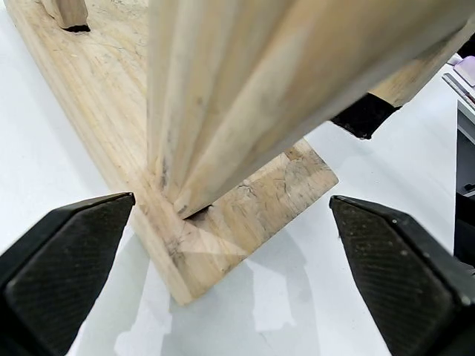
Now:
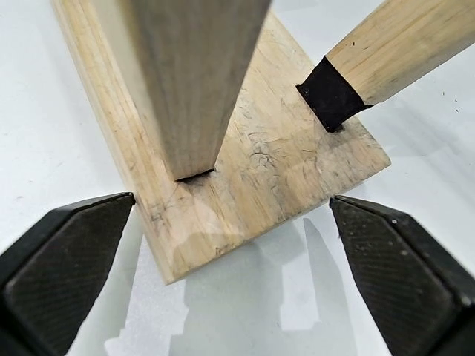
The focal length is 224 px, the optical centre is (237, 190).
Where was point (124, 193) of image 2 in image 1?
on the gripper
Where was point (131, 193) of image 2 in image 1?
on the gripper
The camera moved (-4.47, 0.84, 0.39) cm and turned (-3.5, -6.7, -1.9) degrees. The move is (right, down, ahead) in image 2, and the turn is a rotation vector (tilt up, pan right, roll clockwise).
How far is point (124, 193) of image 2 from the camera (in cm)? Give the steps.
Match in image 1: it moves with the camera, so can't triangulate
Depth by eye ~ 9.2 cm
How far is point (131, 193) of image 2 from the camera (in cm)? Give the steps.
Match in image 1: it moves with the camera, so can't triangulate
Depth by eye ~ 9.7 cm
